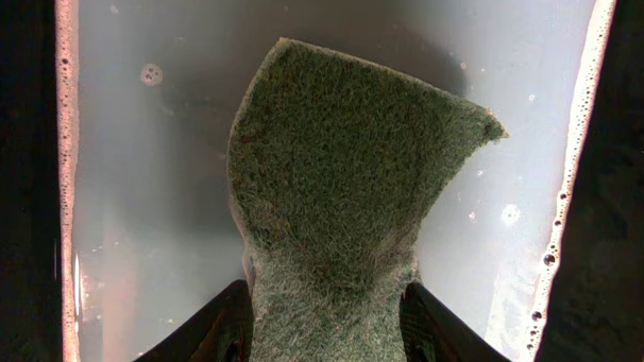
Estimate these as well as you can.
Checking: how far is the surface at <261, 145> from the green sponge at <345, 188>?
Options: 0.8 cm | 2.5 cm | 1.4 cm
2.5 cm
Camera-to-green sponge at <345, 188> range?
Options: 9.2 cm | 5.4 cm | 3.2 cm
9.2 cm
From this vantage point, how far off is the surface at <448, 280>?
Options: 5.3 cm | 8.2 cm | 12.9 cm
12.9 cm
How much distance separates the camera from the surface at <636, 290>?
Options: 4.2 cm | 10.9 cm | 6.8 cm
10.9 cm
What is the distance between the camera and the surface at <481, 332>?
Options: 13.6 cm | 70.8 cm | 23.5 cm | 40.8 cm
13.6 cm
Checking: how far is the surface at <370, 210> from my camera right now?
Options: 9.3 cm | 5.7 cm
9.3 cm
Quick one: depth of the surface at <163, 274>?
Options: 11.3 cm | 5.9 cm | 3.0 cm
11.3 cm
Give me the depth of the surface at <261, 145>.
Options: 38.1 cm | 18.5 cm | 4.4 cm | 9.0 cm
9.0 cm
